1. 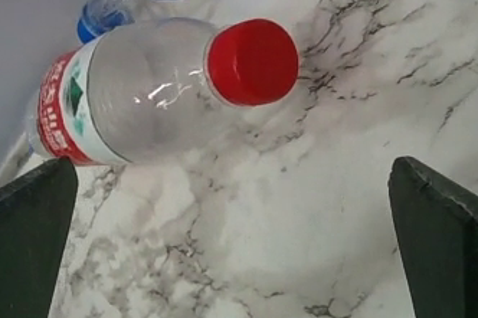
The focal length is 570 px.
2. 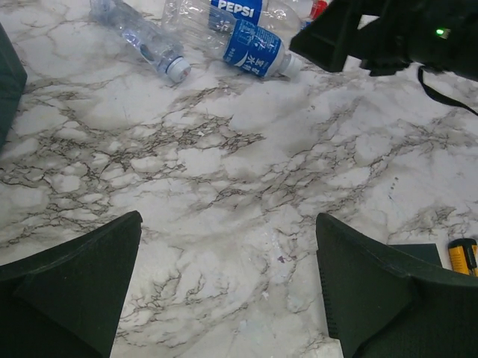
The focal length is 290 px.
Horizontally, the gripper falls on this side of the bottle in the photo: right
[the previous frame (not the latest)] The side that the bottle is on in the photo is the left.
